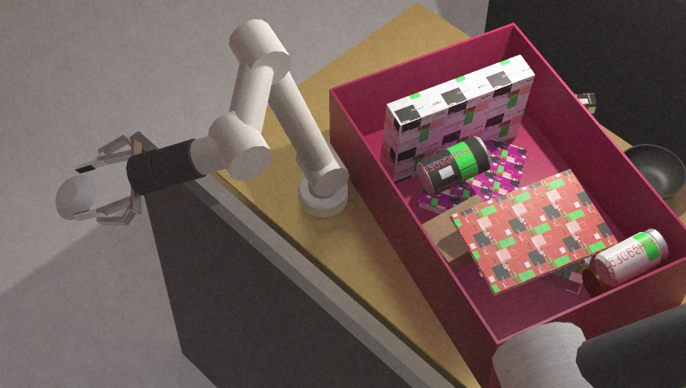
The z-distance from the camera to the book at (532, 231) is 6.1 feet.
Seen from the camera, the point at (682, 146) lies further off than the bowl at (658, 168) by about 1.2 feet.
The can at (454, 166) has a depth from the camera of 6.3 feet.
In this photo, of the point at (541, 92) and the point at (135, 34), the one closer to the camera is the point at (541, 92).
The range from the camera to the point at (535, 162) is 6.9 feet.
From where the picture was taken, the point at (421, 287) is about 6.3 feet away.
